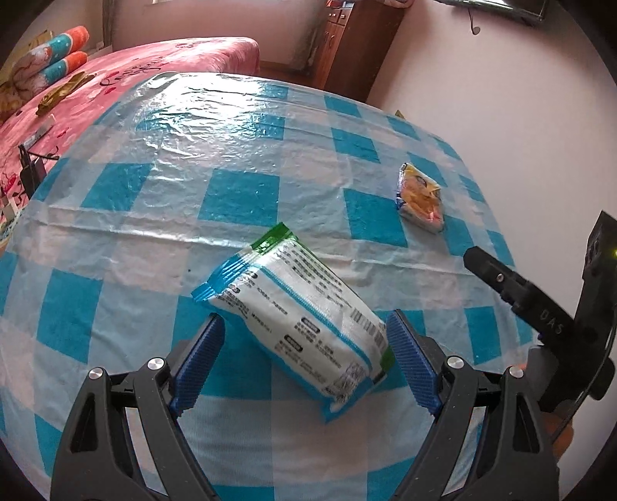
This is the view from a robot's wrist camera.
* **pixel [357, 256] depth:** 6.7 inches
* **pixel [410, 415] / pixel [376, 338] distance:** 2.9 inches
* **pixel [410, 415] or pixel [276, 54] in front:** pixel [410, 415]
